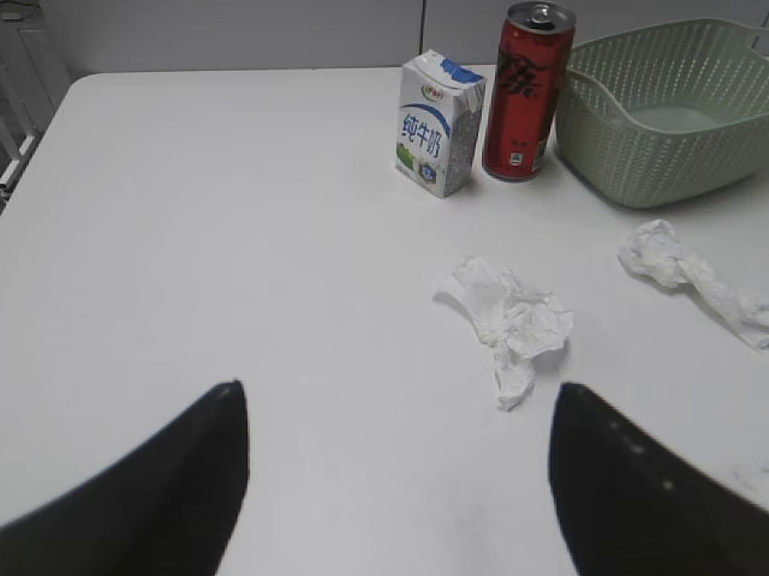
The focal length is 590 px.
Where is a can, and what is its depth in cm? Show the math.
Position in the image: (537, 30)
Endpoints: (495, 82), (557, 98)
Size in pixels = √((557 − 495)² + (98 − 82)²) = 64 px
Physical size ≈ 5.4 cm
Depth = focal length × physical size / size in pixels = 590 × 5.4 / 64 = 49.8 cm
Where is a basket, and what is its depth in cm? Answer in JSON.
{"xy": [663, 117], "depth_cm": 61.4}
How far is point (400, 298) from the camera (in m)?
0.460
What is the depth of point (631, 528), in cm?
8.4
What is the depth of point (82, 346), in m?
0.424
